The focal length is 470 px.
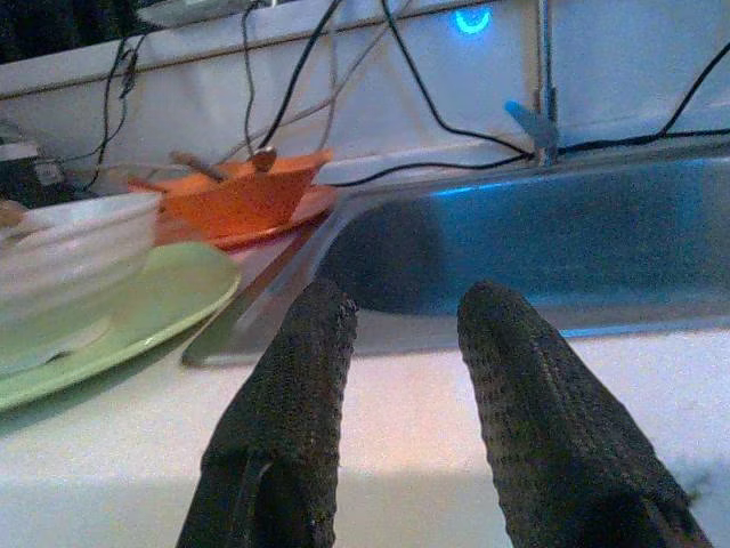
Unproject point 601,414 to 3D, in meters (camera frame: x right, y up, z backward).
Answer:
(0.031, -0.019, -0.062)

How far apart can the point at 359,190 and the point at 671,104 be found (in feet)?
1.31

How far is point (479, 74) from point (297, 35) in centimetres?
23.1

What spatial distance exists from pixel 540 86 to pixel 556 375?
1.791ft

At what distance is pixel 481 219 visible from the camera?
54.4 cm

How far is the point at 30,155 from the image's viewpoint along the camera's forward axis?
0.62m

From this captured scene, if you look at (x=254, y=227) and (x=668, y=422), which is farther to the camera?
(x=254, y=227)

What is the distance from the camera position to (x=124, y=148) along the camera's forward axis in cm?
66.6

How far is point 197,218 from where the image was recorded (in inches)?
15.53

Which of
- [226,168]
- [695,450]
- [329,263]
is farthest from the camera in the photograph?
[226,168]

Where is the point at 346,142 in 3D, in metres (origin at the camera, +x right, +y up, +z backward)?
(-0.032, 0.180, -0.623)

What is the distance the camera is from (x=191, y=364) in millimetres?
215

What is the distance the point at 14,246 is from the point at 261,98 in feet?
1.58

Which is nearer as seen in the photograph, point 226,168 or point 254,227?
point 254,227

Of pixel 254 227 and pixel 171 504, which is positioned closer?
pixel 171 504

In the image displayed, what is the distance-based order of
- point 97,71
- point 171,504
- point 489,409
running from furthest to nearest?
point 97,71 > point 171,504 > point 489,409

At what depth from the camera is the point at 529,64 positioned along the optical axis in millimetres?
557

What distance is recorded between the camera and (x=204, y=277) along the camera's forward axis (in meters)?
0.31

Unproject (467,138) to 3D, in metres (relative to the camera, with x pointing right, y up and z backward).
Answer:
(0.126, 0.178, -0.601)

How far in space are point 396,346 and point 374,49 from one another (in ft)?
1.57

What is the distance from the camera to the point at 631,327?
0.18 metres

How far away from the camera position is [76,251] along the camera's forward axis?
197mm

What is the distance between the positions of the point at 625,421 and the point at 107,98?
75.3cm
